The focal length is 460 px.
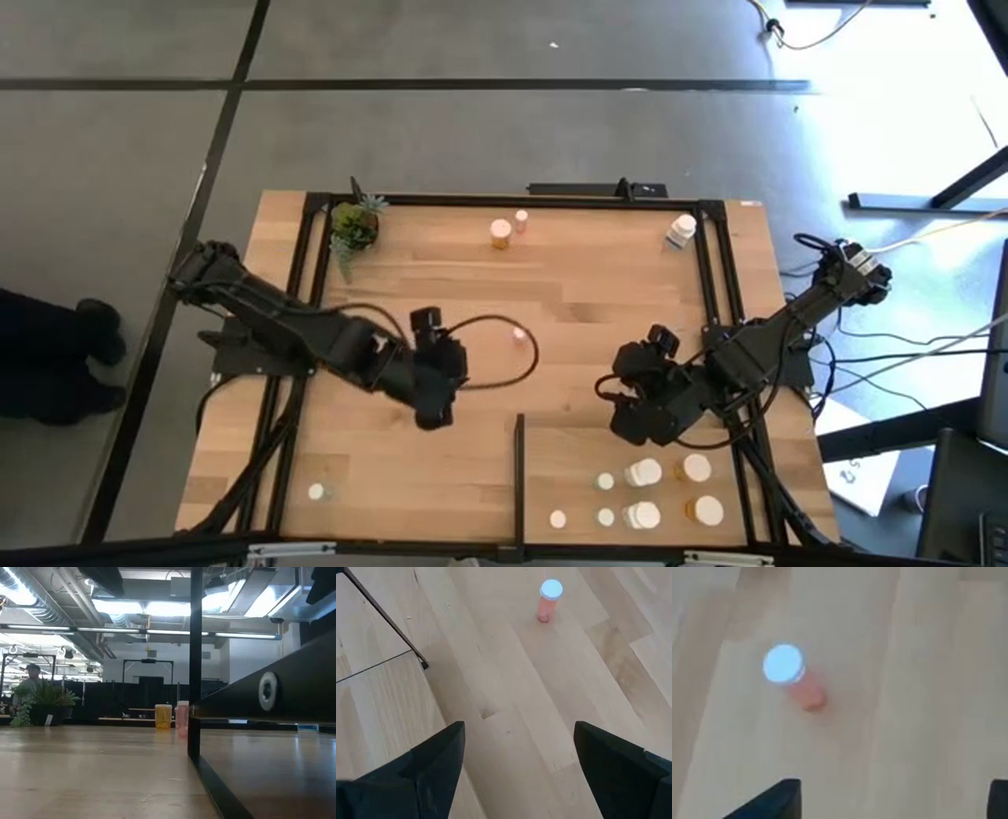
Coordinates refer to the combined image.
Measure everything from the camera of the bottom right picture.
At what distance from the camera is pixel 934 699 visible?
32.7 centimetres

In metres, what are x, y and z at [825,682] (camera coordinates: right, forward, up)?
(-0.011, 0.354, 0.008)

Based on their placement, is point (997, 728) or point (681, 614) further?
point (681, 614)

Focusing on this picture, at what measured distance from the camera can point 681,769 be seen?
35.7 cm

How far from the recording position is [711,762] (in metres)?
0.353

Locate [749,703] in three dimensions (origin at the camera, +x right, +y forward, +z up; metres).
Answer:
(-0.070, 0.364, -0.009)

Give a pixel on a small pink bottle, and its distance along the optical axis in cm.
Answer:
[791,678], 29.4 cm

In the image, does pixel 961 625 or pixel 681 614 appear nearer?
pixel 961 625

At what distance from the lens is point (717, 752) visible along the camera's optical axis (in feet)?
1.166

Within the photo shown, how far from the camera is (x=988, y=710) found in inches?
12.33

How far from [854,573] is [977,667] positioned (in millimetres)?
130

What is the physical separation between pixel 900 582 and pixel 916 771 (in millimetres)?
152

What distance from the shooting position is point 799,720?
1.140 ft

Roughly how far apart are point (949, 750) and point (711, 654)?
0.211m

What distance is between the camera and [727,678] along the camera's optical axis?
0.379 metres

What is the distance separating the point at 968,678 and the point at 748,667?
17.2 cm

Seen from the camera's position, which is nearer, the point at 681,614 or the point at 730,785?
the point at 730,785

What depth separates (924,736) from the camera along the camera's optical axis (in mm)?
318
